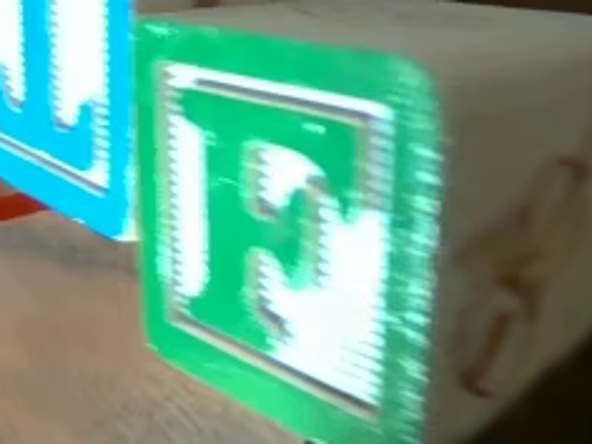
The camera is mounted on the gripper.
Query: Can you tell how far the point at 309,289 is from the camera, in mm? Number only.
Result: 58
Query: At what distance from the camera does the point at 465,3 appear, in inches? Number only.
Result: 3.0
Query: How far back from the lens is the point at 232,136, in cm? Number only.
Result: 5.9
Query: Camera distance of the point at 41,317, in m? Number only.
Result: 0.156
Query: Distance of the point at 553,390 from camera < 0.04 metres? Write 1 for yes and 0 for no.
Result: 0
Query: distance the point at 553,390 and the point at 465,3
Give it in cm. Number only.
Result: 3.9
